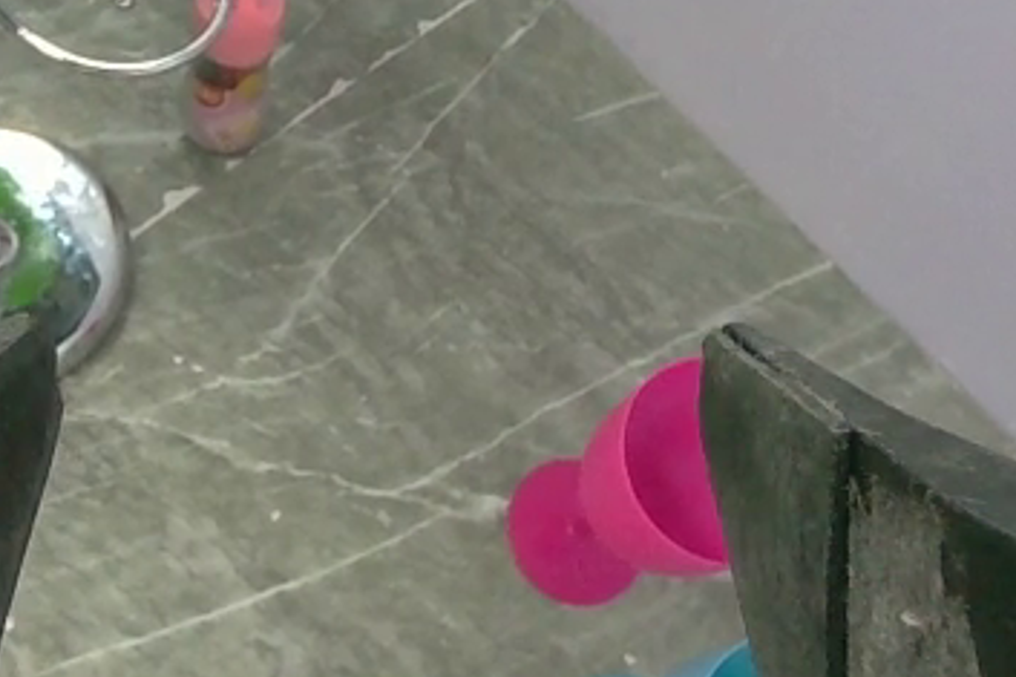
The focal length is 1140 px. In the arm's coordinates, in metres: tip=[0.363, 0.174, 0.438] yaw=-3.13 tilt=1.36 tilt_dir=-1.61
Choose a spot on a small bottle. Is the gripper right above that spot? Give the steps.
Small bottle: pixel (231, 76)
Where the gripper would land: (217, 650)
Error right in the image ≈ -0.018 m
Error up in the image ≈ 0.260 m
Image right, in the arm's axes = (cos(yaw), sin(yaw)) = (cos(-3.13), sin(-3.13)) = (-1.000, -0.012)
Image up, in the arm's axes = (-sin(yaw), cos(yaw)) = (0.012, -1.000)
Move = error right * image right + error up * image up = -0.018 * (-1.000, -0.012) + 0.260 * (0.012, -1.000) = (0.021, -0.260) m
New position = tip + move = (0.363, 0.174) + (0.021, -0.260) = (0.384, -0.086) m
Length of the move = sqrt(0.021^2 + (-0.260)^2) = 0.261 m
Lined up (within 0.02 m)? 0.261 >= 0.02, so no
